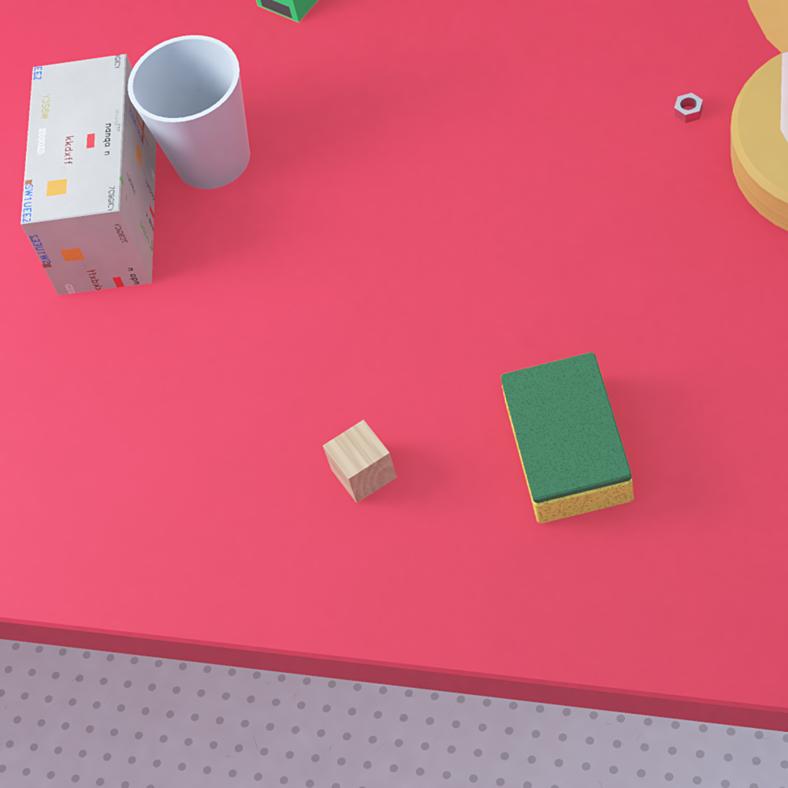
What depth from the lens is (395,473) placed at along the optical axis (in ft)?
3.648

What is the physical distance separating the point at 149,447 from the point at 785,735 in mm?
821

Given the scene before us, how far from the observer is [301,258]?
1.213 meters

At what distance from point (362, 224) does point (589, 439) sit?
0.775 feet

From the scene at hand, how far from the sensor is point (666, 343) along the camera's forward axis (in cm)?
113.6

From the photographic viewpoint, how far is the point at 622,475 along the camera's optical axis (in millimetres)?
1058

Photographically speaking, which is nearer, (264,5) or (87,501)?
(87,501)

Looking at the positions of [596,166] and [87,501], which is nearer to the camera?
[87,501]

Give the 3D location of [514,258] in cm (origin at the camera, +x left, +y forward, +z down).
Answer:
(-7.5, 118.7, -8.4)

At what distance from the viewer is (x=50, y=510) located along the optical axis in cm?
114.1

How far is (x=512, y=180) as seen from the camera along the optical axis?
1.220 meters

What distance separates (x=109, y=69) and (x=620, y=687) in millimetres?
513

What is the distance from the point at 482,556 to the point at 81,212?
324 millimetres

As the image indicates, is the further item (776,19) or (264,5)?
(264,5)

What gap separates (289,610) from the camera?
1080mm

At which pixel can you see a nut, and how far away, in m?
(688,102), 1.227 m

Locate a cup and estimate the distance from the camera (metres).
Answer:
[191,91], 1.251 metres

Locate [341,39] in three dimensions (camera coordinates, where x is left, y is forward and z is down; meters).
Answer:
(0.036, 1.309, -0.243)

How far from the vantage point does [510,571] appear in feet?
3.515
